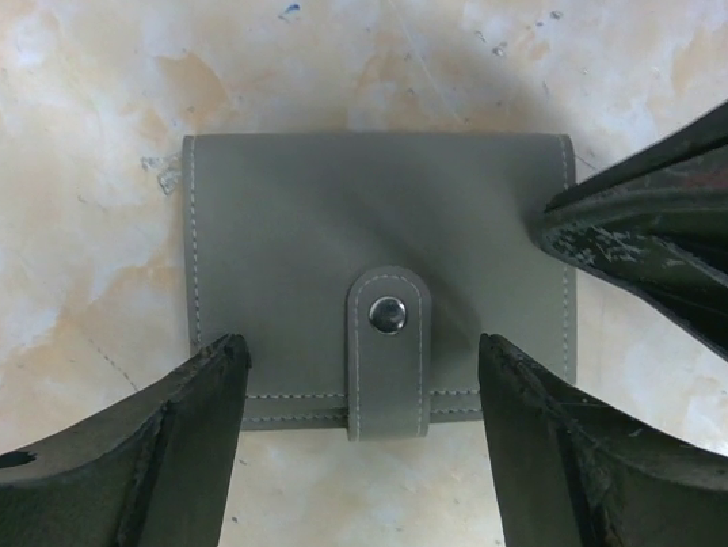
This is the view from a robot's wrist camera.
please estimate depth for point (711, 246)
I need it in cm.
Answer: 11.2
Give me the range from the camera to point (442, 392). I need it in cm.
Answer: 15.5
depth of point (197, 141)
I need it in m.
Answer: 0.153
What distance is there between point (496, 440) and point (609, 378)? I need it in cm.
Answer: 6.9
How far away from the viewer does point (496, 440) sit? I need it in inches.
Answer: 5.0
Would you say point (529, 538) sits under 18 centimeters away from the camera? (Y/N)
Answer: Y
